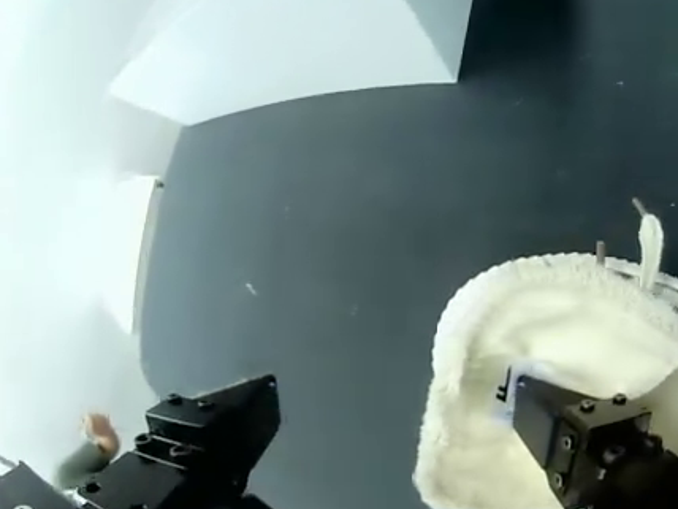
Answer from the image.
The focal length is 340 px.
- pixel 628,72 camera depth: 13 cm
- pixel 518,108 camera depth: 17 cm
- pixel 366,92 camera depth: 23 cm
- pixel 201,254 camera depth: 33 cm
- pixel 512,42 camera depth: 17 cm
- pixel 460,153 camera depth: 19 cm
